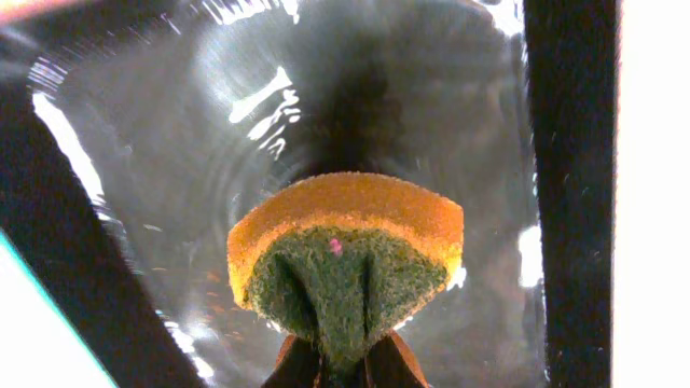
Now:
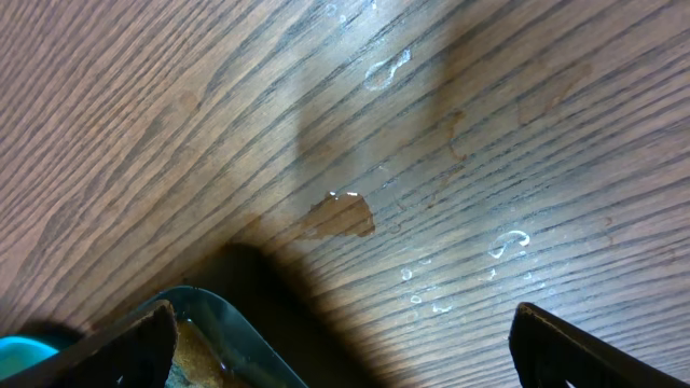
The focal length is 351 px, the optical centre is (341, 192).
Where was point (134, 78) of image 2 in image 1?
out of view
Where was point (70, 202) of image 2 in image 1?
out of view
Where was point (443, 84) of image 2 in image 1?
out of view
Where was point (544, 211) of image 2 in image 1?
out of view
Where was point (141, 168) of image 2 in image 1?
out of view
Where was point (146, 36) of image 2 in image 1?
out of view
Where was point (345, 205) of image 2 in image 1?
out of view
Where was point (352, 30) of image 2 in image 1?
out of view
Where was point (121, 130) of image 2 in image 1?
out of view
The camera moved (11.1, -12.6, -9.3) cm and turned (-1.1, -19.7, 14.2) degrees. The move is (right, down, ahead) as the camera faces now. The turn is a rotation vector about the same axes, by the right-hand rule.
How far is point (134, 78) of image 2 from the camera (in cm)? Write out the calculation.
Match in image 1: out of view, so can't triangulate
Depth by eye ≈ 15.9 cm
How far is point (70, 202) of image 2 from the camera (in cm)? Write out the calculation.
Match in image 1: out of view, so can't triangulate
Depth by eye ≈ 20.1 cm
